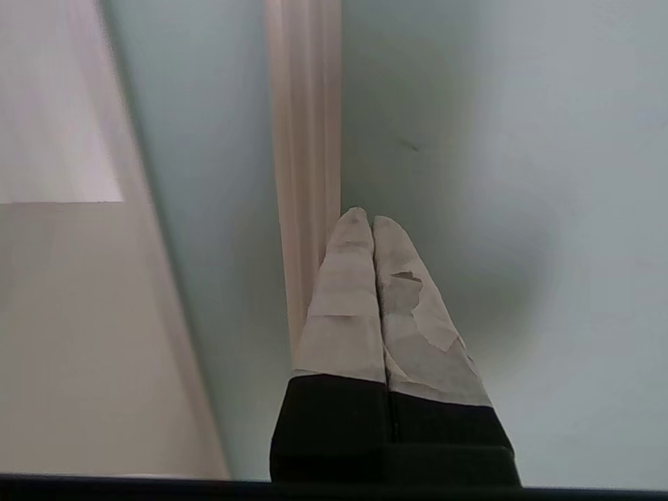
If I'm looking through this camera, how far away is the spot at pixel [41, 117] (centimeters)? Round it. Estimated at 65 cm.
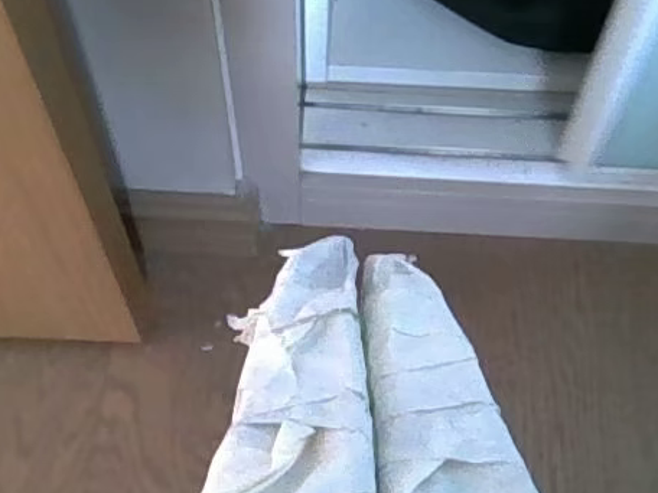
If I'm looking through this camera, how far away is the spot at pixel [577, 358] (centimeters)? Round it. Estimated at 78 cm.
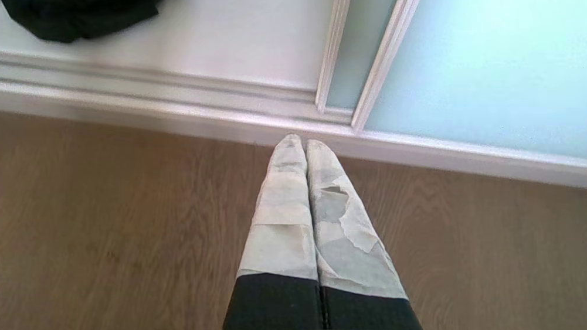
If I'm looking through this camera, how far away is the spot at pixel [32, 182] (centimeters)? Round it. Estimated at 72 cm.
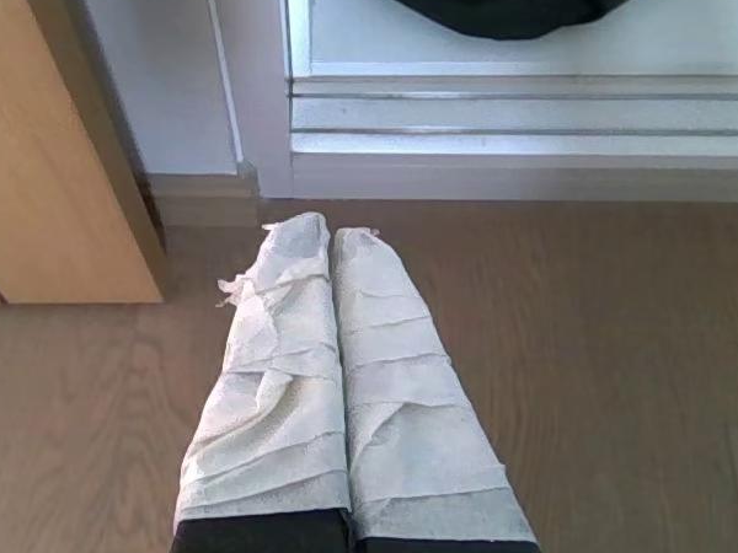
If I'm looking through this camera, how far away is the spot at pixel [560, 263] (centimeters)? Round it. Estimated at 82 cm.
